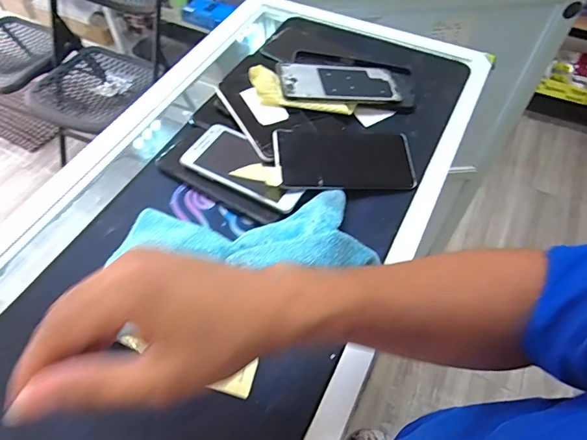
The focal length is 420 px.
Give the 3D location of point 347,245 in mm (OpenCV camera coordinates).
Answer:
(50, 24, 384)

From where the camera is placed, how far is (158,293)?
209 millimetres

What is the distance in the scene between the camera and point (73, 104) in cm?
163.7

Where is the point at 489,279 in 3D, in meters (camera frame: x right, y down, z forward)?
(0.137, 0.041, 0.291)

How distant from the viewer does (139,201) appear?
1.511ft

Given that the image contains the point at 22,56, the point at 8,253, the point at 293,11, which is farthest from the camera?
the point at 22,56

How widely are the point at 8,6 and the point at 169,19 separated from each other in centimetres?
111.0

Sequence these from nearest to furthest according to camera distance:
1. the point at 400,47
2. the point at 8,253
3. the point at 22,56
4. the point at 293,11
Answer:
the point at 8,253 → the point at 400,47 → the point at 293,11 → the point at 22,56

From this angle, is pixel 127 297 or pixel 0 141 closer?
pixel 127 297

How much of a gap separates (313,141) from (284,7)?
356 millimetres

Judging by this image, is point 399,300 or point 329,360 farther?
point 329,360

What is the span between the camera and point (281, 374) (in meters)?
0.35

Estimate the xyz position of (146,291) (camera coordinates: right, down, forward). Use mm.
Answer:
(-73, 35, 206)

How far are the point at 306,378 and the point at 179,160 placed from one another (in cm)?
27.1

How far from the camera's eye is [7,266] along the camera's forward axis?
17.57 inches

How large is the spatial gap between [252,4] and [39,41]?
5.798 ft

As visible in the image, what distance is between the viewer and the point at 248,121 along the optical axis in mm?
496

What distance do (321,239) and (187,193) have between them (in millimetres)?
179

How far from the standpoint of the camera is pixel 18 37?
1935mm

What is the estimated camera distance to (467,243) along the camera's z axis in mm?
1666

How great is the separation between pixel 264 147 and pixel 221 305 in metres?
0.28

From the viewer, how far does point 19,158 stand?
200.4cm

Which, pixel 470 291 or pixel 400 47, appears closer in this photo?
pixel 470 291
